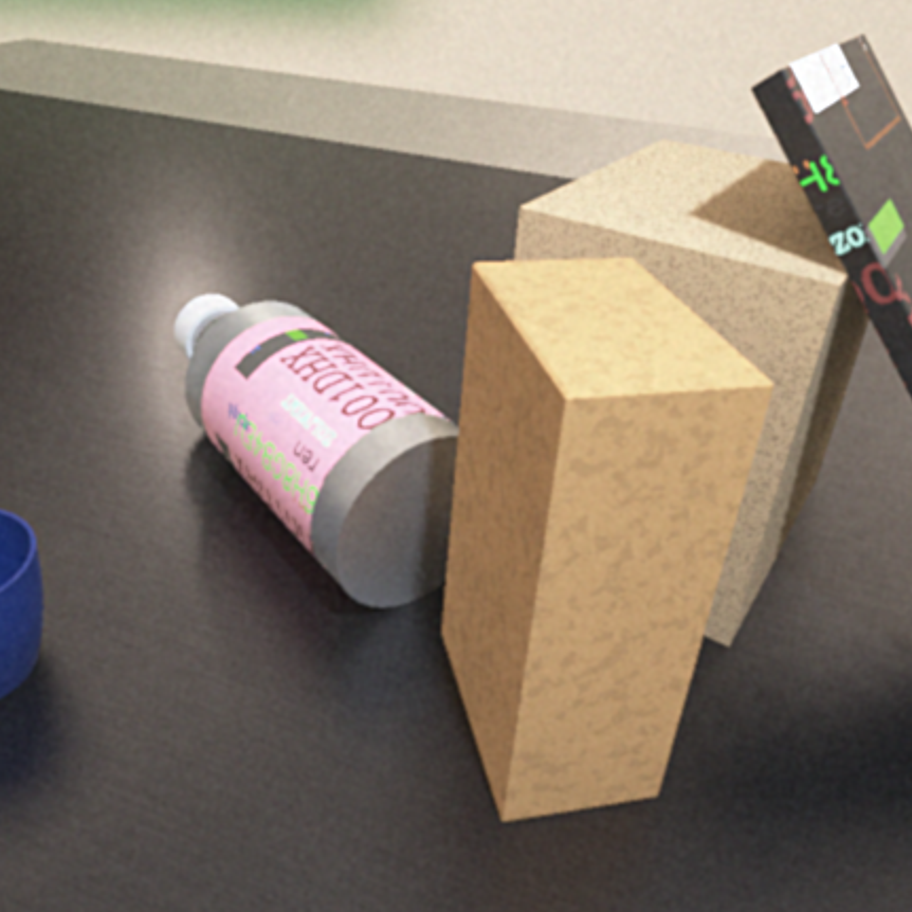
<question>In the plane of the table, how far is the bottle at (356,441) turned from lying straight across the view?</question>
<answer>roughly 53°</answer>
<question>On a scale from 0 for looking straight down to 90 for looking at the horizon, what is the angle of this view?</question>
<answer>roughly 57°</answer>
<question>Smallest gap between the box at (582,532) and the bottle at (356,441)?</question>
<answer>roughly 0.7 inches</answer>
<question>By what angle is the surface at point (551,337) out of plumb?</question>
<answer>roughly 90°</answer>
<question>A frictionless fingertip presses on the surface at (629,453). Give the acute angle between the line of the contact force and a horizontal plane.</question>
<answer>roughly 0°</answer>
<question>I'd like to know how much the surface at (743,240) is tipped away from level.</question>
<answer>roughly 0°</answer>
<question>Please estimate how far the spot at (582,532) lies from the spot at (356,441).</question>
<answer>roughly 3.9 inches</answer>
